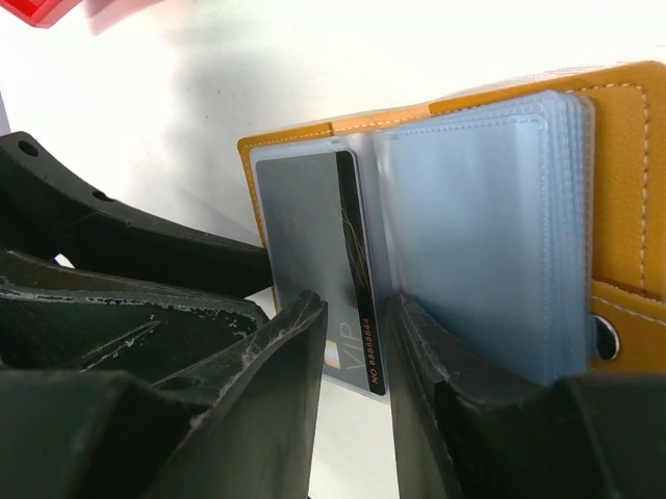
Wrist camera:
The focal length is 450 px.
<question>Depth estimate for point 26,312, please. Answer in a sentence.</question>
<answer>Judging by eye, point 26,312 is 5.9 inches from the camera.</answer>
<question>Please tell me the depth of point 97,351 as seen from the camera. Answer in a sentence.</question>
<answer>The distance from the camera to point 97,351 comes out to 6.3 inches.</answer>
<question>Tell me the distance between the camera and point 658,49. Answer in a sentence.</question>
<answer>Looking through the camera, point 658,49 is about 3.4 inches away.</answer>
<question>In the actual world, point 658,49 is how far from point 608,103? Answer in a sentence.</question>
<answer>The direct distance between point 658,49 and point 608,103 works out to 0.7 inches.</answer>
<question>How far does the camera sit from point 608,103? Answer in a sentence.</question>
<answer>Point 608,103 sits 3.4 inches from the camera.</answer>
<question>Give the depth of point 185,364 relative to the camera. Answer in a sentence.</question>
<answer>The distance between the lens and point 185,364 is 6.4 inches.</answer>
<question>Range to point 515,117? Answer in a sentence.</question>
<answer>The distance between the lens and point 515,117 is 3.6 inches.</answer>
